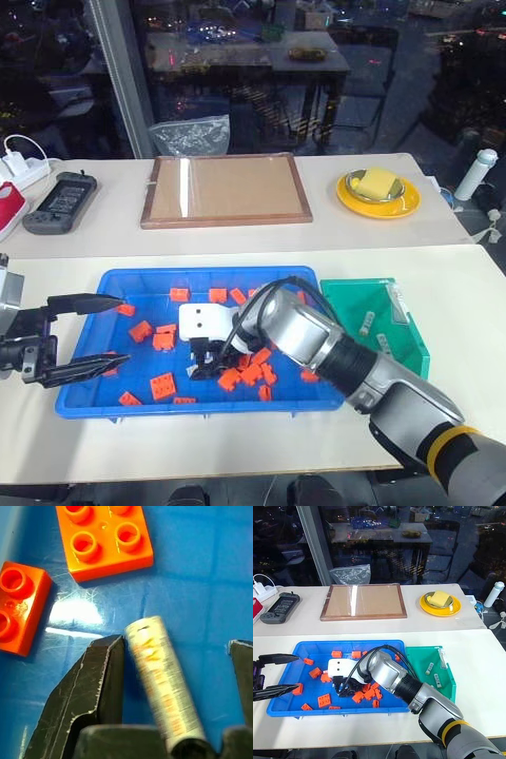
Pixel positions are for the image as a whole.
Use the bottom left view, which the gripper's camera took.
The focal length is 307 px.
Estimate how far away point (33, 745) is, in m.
0.060
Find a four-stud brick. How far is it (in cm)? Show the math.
Location: (103, 530)
Edges: (62, 540), (146, 522)
Apparent span = sqrt((146 - 62)**2 + (540 - 522)**2) = 86 px
Real span ~ 3.1 cm
Distance from the camera = focal length * real span / apparent span = 307 * 3.1 / 86 = 11.1 cm
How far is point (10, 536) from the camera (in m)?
0.116
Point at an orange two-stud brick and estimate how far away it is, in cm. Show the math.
Location: (12, 607)
Edges: (1, 649), (29, 566)
Apparent span = sqrt((29 - 1)**2 + (649 - 566)**2) = 88 px
Real span ~ 3.0 cm
Distance from the camera = focal length * real span / apparent span = 307 * 3.0 / 88 = 10.5 cm
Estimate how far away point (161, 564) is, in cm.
12.1
